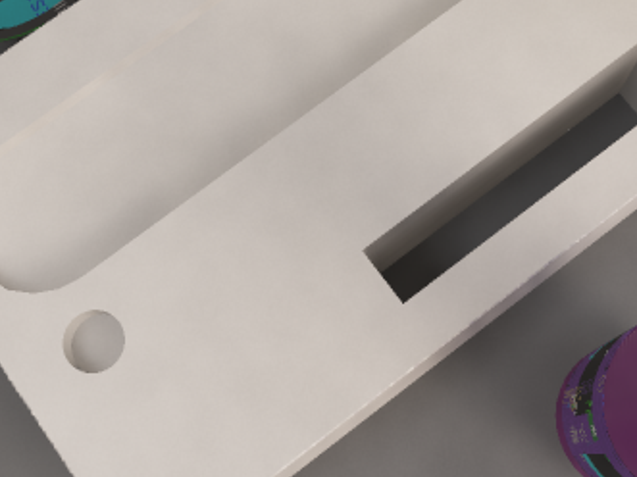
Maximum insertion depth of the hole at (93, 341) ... 0.8cm
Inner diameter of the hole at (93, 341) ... 1.6cm
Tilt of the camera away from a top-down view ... 11°
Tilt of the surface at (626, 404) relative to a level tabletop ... 72°
